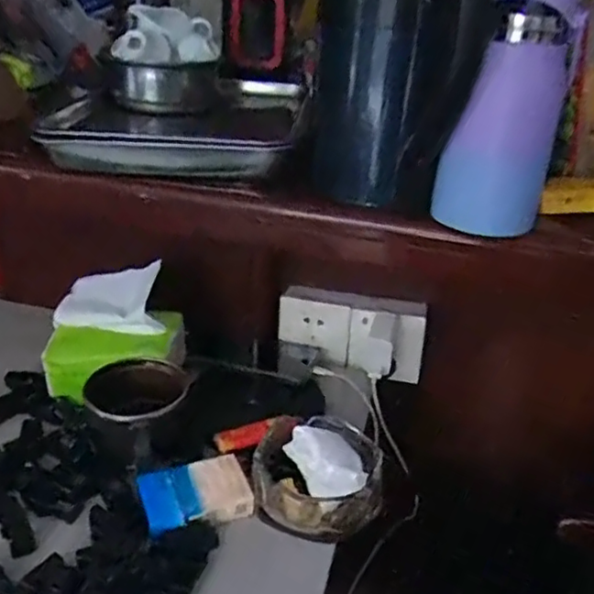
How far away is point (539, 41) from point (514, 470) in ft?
1.59

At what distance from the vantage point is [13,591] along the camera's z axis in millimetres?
455

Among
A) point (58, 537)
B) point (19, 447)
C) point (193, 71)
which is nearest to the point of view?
point (58, 537)

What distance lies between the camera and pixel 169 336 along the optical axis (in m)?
0.66

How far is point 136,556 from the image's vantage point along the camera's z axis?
0.48 metres

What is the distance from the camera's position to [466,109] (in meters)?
0.76

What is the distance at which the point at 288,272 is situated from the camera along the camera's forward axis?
0.75m

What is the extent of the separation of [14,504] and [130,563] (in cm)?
12.0

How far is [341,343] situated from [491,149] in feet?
1.10

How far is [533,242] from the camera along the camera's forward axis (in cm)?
58.5

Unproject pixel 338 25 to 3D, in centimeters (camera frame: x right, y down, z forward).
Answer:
(4.3, -28.3, 65.8)

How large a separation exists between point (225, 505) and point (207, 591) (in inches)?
3.07

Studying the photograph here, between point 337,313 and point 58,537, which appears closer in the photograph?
point 58,537

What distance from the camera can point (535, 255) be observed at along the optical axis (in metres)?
0.60

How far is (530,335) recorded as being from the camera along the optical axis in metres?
0.68

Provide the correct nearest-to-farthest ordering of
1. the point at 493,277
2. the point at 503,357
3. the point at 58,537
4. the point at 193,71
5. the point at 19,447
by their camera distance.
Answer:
the point at 58,537 < the point at 19,447 < the point at 493,277 < the point at 503,357 < the point at 193,71

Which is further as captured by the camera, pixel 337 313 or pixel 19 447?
pixel 337 313

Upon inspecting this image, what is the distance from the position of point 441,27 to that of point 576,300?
0.995 ft

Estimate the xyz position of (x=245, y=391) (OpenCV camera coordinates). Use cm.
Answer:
(-5.6, 10.2, 68.2)

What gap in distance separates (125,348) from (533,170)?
595 mm

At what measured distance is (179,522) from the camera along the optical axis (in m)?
0.52

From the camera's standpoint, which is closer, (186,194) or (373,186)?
(186,194)

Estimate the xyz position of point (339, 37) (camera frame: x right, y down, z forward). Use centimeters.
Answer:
(4.5, -27.4, 66.6)
